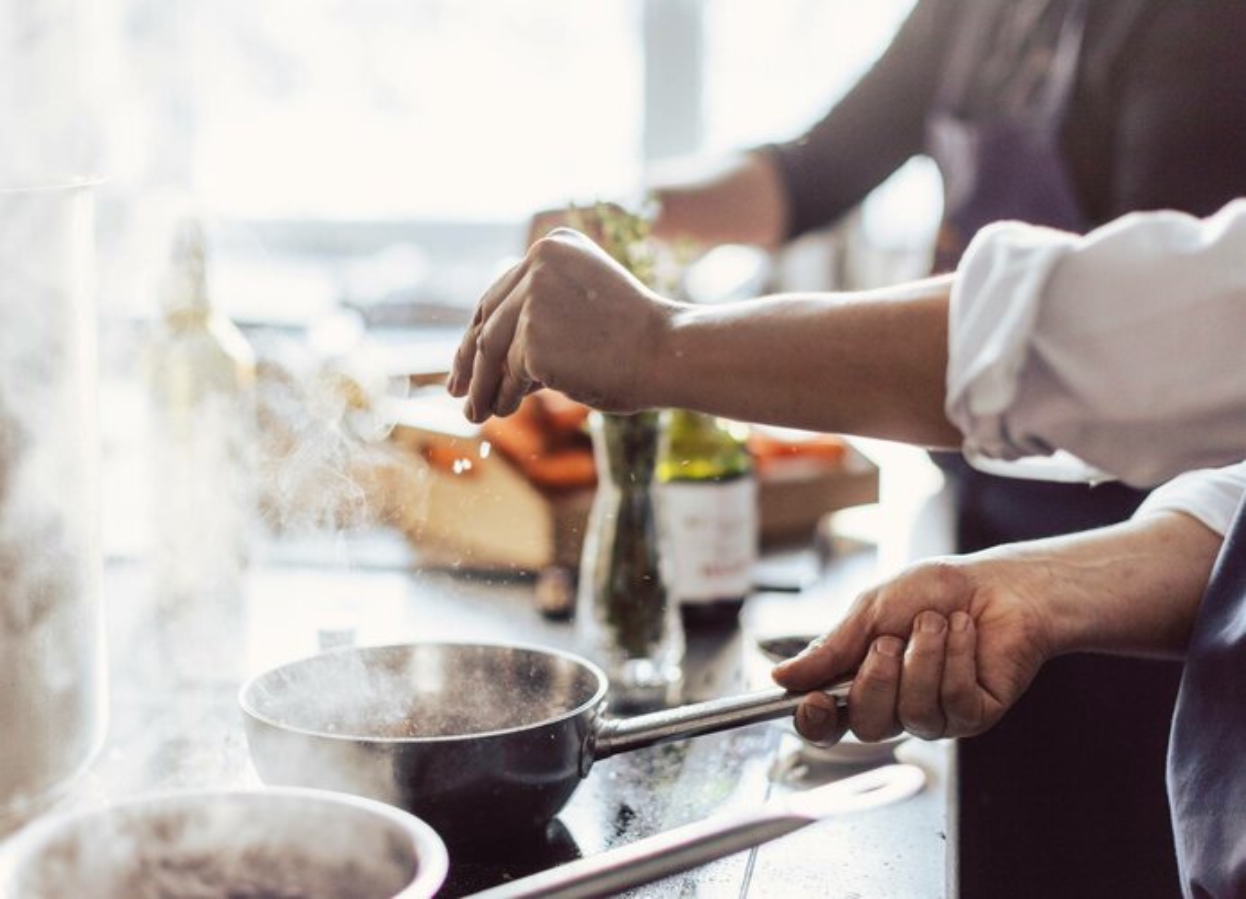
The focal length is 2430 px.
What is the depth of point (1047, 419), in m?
1.229
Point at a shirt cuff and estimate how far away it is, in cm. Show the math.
Position in the image: (998, 335)
Edge pixels: (982, 462), (1013, 222)
Apparent size = √((1013 − 982)² + (462 − 222)²) = 242 px
Real size ≈ 12.2 cm
Depth = focal length × real size ÷ apparent size = 2430 × 12.2 ÷ 242 = 122.5 cm
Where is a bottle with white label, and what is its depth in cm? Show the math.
Position in the image: (707, 518)
Edge pixels: (700, 414), (714, 628)
Apparent size = √((714 − 700)² + (628 − 414)²) = 214 px
Real size ≈ 16.3 cm
Depth = focal length × real size ÷ apparent size = 2430 × 16.3 ÷ 214 = 185.1 cm
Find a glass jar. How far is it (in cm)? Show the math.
Position in the image: (626, 570)
Edge pixels: (619, 416), (637, 707)
Apparent size = √((637 − 619)² + (707 − 416)²) = 292 px
Real size ≈ 20.4 cm
Depth = focal length × real size ÷ apparent size = 2430 × 20.4 ÷ 292 = 169.8 cm
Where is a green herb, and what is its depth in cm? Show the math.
Position in the image: (626, 473)
Edge pixels: (619, 207), (633, 657)
Apparent size = √((633 − 619)² + (657 − 207)²) = 450 px
Real size ≈ 31.5 cm
Depth = focal length × real size ÷ apparent size = 2430 × 31.5 ÷ 450 = 170.1 cm
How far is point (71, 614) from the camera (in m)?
1.360
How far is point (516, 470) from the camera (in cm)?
193.1
